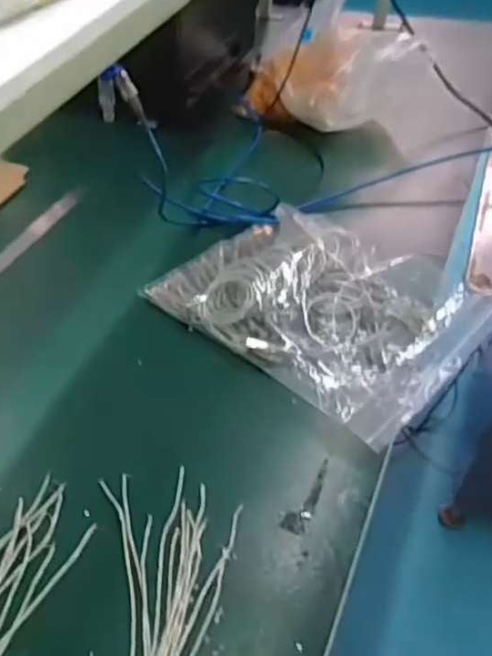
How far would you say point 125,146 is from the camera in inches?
40.19

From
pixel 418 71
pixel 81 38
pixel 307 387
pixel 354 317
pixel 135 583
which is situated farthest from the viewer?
pixel 418 71

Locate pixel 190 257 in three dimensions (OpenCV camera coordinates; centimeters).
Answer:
(-10.6, -11.8, 113.4)

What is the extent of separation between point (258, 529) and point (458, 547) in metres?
0.801

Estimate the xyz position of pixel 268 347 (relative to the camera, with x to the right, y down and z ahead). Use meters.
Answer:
(0.026, 0.034, 0.949)

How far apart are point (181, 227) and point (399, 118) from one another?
623 millimetres

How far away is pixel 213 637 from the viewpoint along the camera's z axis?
2.143 feet

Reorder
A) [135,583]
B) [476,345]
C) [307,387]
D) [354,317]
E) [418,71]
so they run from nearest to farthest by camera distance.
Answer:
[135,583]
[307,387]
[354,317]
[418,71]
[476,345]

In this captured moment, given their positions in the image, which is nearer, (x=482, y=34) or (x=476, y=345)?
(x=482, y=34)

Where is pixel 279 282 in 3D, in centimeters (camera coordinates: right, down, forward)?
(4.3, -6.2, 99.8)

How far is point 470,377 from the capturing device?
1.849m

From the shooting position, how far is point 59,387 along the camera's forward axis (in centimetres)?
102.3

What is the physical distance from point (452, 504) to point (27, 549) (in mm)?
1223

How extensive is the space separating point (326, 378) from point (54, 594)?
1.505 feet

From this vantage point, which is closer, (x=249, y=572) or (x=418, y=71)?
(x=249, y=572)

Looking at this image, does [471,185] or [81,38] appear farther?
[471,185]

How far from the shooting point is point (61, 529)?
73.0 cm

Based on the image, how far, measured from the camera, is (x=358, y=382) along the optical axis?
35.89 inches

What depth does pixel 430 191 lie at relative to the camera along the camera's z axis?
4.508 ft

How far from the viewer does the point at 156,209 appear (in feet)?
3.451

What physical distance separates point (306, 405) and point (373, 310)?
22.4cm

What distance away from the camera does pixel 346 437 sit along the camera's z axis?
0.840 m

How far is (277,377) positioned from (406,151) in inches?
32.32
